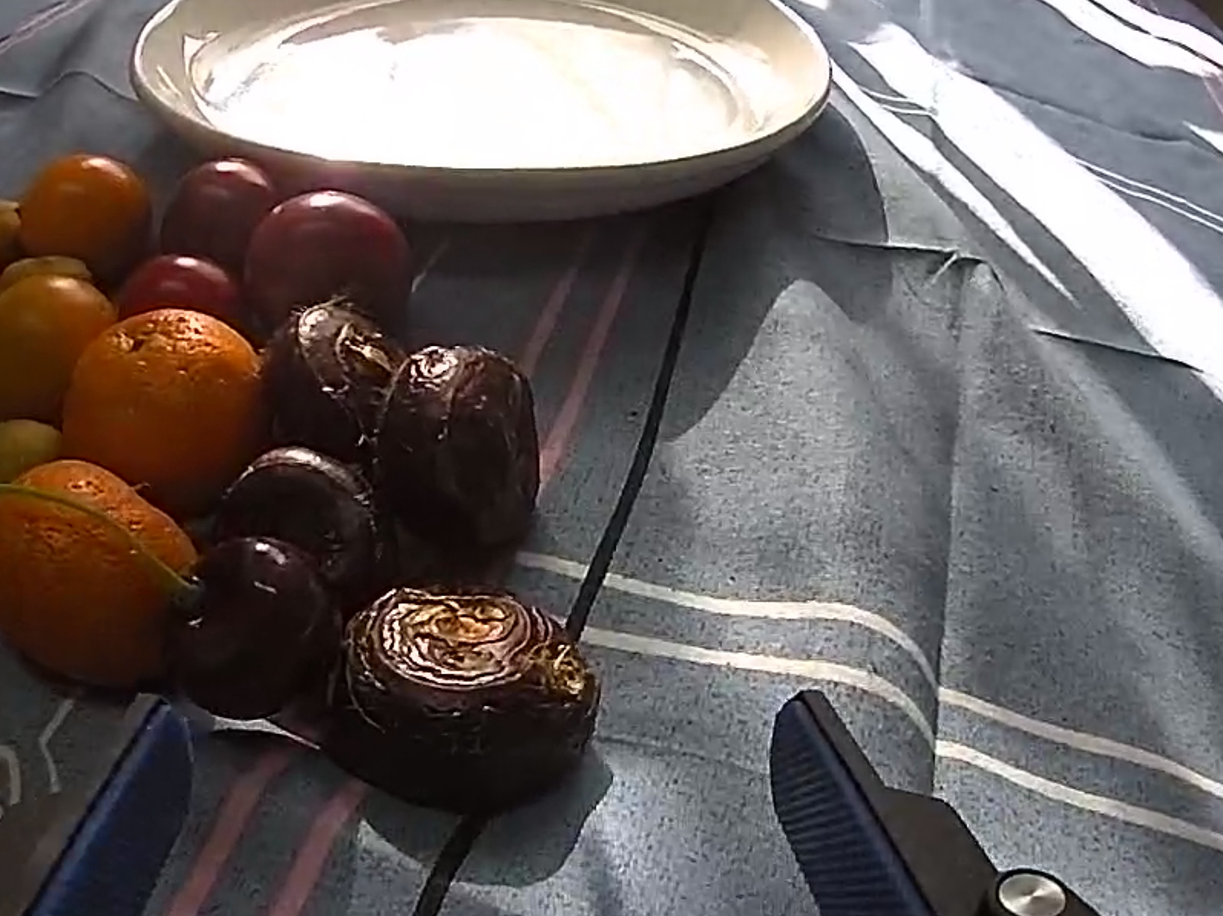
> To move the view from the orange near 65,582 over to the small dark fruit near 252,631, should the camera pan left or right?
Right.
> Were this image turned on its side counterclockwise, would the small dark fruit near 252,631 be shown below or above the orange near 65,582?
Above.
